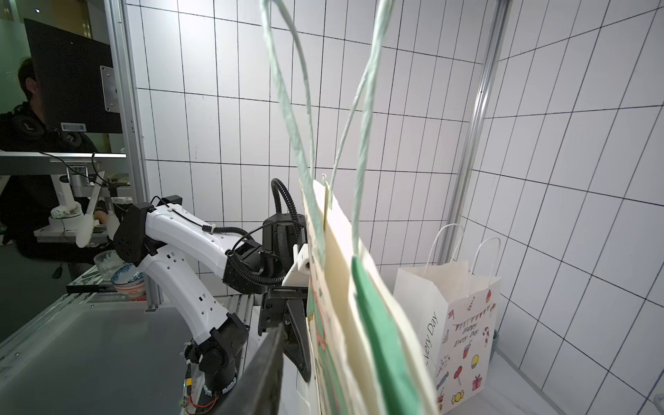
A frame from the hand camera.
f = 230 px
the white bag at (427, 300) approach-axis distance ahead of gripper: 10.8 inches
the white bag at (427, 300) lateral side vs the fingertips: right
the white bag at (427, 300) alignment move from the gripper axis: 8.1 inches right, 10.7 inches down
